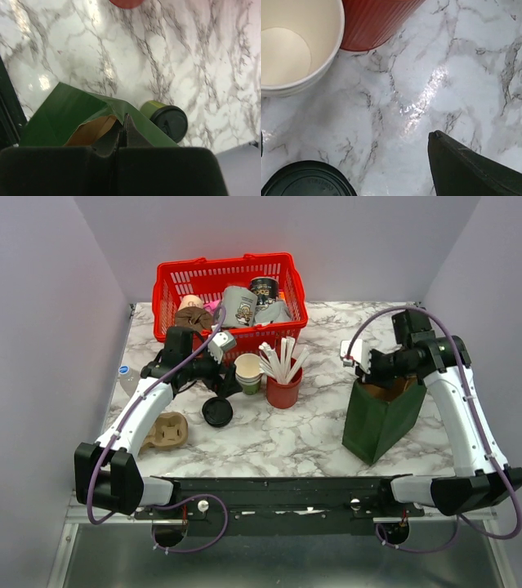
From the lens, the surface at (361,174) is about 320 millimeters away.
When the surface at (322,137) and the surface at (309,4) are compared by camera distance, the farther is the surface at (322,137).
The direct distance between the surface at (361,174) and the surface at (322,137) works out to 56 millimeters.
